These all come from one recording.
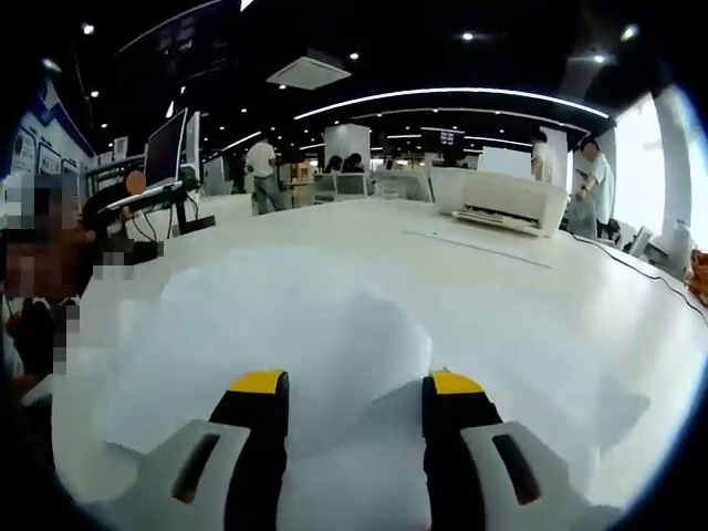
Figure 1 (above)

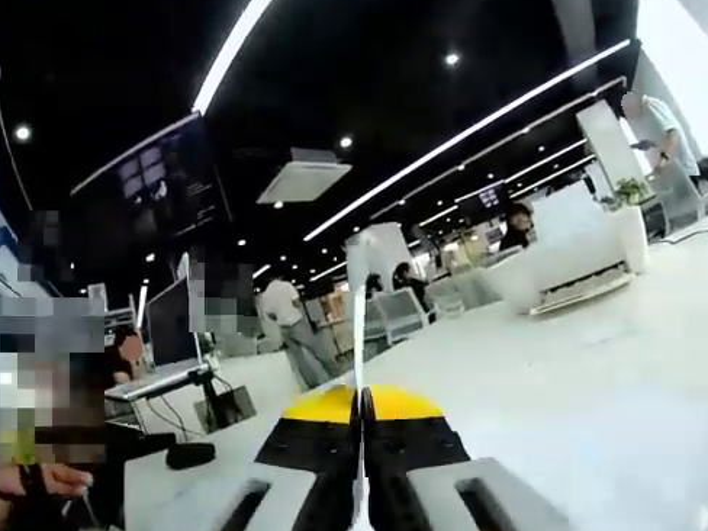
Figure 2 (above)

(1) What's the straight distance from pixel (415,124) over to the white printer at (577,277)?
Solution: about 349.2 centimetres
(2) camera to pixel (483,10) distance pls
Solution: about 180.2 centimetres
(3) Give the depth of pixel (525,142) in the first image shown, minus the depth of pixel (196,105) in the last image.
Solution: 223.4 centimetres
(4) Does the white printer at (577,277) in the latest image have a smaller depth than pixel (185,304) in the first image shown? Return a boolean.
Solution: false
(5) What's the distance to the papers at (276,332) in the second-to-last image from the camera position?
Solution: about 15.7 centimetres
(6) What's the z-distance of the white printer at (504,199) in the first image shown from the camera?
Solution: about 55.0 centimetres
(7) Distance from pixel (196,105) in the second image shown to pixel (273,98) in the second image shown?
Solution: about 90.7 centimetres
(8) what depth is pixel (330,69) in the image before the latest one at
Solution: about 224.1 centimetres
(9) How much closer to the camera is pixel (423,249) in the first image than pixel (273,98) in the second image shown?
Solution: 210.5 centimetres
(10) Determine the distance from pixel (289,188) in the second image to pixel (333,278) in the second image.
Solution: about 214.8 centimetres
